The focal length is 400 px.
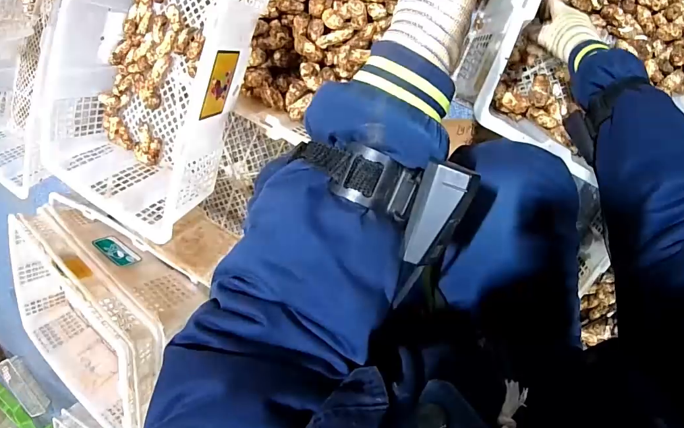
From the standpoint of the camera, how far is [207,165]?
0.636 metres

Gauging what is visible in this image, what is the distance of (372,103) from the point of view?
0.759 feet

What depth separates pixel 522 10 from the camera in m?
0.380

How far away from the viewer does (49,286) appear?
2.858 ft

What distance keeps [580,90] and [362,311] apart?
1.159ft

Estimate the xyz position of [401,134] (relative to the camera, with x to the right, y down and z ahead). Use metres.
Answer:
(0.035, -0.047, 0.235)

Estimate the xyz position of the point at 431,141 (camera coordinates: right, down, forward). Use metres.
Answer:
(0.056, -0.045, 0.247)

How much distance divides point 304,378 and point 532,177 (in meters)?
0.297

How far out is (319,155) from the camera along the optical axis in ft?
0.864

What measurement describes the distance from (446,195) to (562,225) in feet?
0.707

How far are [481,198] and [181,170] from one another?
0.385m

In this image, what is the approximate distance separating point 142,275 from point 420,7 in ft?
2.425

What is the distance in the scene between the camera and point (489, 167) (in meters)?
0.401

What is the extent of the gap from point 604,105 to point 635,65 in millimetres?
63

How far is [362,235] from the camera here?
25.0 centimetres

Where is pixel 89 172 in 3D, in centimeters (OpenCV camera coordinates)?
(-46.6, -6.8, 63.4)

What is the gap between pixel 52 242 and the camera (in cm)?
69.2

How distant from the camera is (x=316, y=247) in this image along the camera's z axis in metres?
0.243
